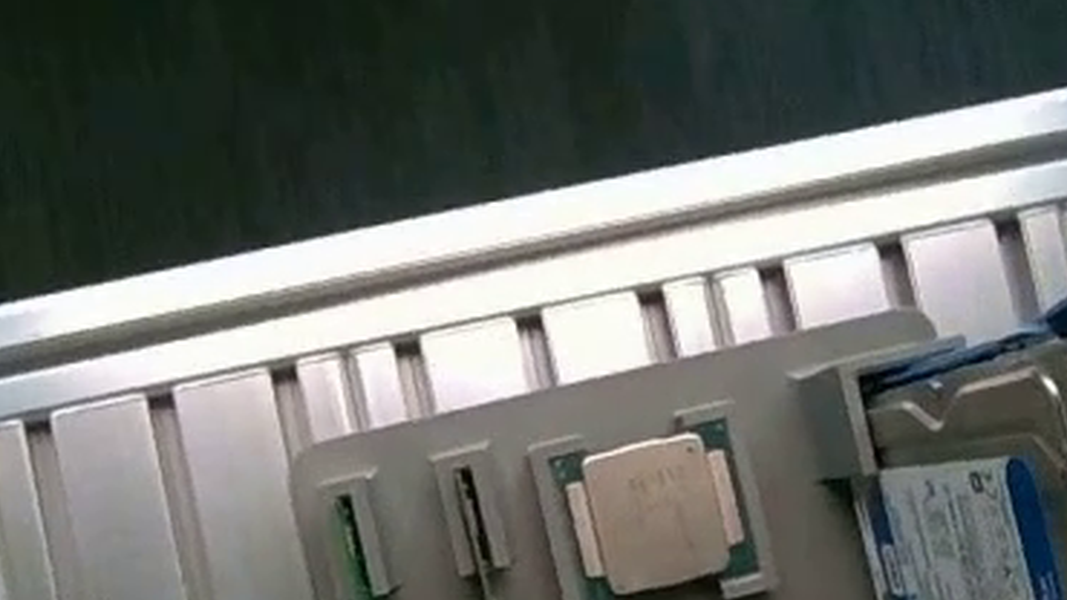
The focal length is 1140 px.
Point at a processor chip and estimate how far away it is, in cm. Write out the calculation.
Location: (656, 514)
Edge pixels: (579, 532), (731, 497)
Apparent span = √((731 − 579)² + (532 − 497)²) = 156 px
Actual span ≈ 4.7 cm
Depth = focal length × actual span / apparent span = 1140 × 4.7 / 156 = 34.3 cm
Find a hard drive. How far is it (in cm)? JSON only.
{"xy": [1059, 540], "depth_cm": 23.4}
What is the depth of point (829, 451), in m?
0.34
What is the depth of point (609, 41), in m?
1.24
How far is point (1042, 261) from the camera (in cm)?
36.9
